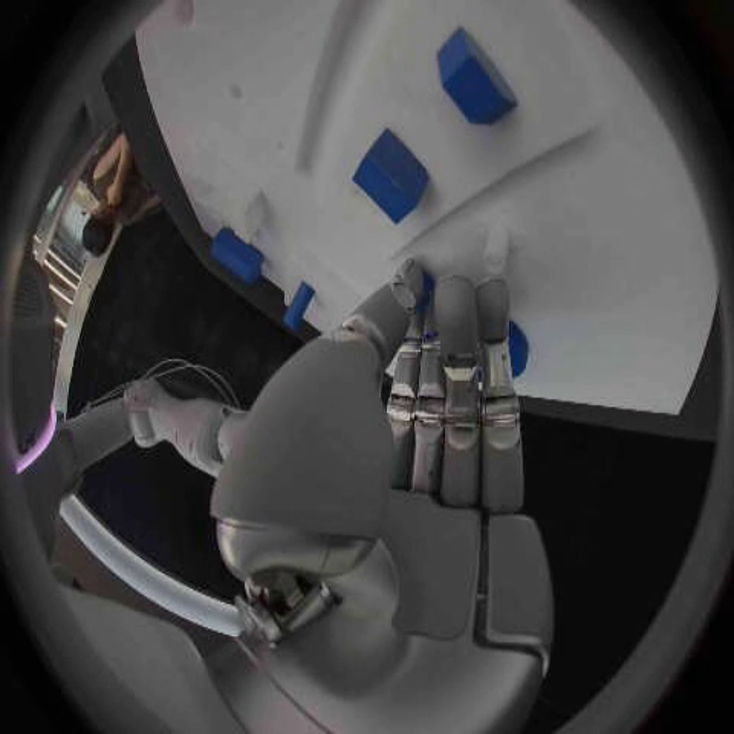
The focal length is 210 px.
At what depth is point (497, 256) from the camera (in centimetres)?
6.8

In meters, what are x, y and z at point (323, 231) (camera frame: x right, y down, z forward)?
(-0.033, -0.074, 0.129)

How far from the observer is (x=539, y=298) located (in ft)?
0.273

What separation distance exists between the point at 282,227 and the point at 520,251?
0.164 meters

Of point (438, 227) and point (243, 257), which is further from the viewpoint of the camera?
point (243, 257)

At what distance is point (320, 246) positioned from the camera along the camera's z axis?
0.478 ft

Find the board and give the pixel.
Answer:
[612, 230]

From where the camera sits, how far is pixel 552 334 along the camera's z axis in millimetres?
94

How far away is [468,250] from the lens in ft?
0.289

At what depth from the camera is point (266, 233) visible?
164mm

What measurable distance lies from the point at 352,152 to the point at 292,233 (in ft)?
0.326

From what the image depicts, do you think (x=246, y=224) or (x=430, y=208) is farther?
(x=246, y=224)

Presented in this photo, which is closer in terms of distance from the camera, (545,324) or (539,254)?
(539,254)

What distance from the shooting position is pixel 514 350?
0.109 metres

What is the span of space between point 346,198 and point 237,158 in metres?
0.087

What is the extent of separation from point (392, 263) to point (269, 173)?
0.304 ft

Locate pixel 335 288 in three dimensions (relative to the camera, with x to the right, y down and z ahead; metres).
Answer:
(-0.030, -0.054, 0.172)

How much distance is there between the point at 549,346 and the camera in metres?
0.102
